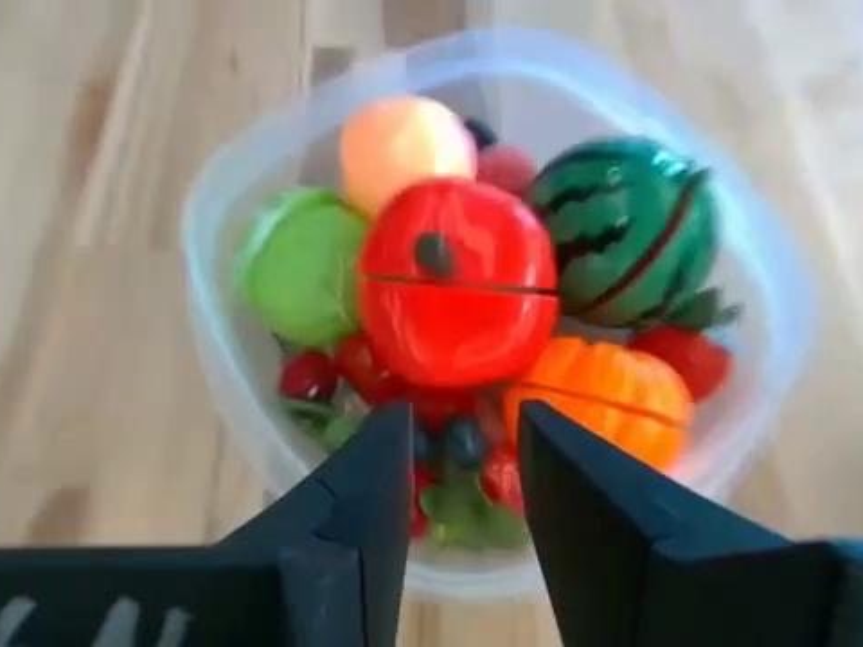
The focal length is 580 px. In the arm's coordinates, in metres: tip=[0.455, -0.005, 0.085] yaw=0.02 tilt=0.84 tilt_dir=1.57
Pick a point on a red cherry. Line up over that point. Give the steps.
Red cherry: at (500, 468)
Where the gripper would land: (454, 487)
Offset right in the image ≈ 0.012 m
Offset up in the image ≈ 0.004 m
Image right, in the arm's axes = (cos(yaw), sin(yaw)) = (cos(0.02), sin(0.02)) = (1.000, 0.020)
Image up, in the arm's axes = (-sin(yaw), cos(yaw)) = (-0.020, 1.000)
Move = offset right × image right + offset up × image up = 0.012 × (1.000, 0.020) + 0.004 × (-0.020, 1.000) = (0.012, 0.004) m
Target = tip + move = (0.455, -0.005) + (0.012, 0.004) = (0.467, -0.001) m
Length of the move = √(0.012² + 0.004²) = 0.013 m
Lined up to begin with (within 0.02 m)? 0.013 < 0.02, so yes
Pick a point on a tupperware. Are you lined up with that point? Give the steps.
Tupperware: at (516, 78)
Where the gripper would land: (454, 487)
Offset right in the image ≈ 0.026 m
Offset up in the image ≈ 0.147 m
Image right, in the arm's axes = (cos(yaw), sin(yaw)) = (cos(0.02), sin(0.02)) = (1.000, 0.020)
Image up, in the arm's axes = (-sin(yaw), cos(yaw)) = (-0.020, 1.000)
Move = offset right × image right + offset up × image up = 0.026 × (1.000, 0.020) + 0.147 × (-0.020, 1.000) = (0.023, 0.148) m
Target = tip + move = (0.455, -0.005) + (0.023, 0.148) = (0.478, 0.143) m
Length of the move = √(0.023² + 0.148²) = 0.150 m
Lined up (within 0.02 m)? 0.150 ≥ 0.02, so no
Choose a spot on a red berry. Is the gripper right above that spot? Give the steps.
Red berry: at (700, 360)
Where the gripper would land: (454, 487)
Offset right in the image ≈ 0.066 m
Offset up in the image ≈ 0.030 m
Image right, in the arm's axes = (cos(yaw), sin(yaw)) = (cos(0.02), sin(0.02)) = (1.000, 0.020)
Image up, in the arm's axes = (-sin(yaw), cos(yaw)) = (-0.020, 1.000)
Move = offset right × image right + offset up × image up = 0.066 × (1.000, 0.020) + 0.030 × (-0.020, 1.000) = (0.065, 0.031) m
Target = tip + move = (0.455, -0.005) + (0.065, 0.031) = (0.520, 0.026) m
Length of the move = √(0.065² + 0.031²) = 0.072 m
Lined up (within 0.02 m)? 0.072 ≥ 0.02, so no
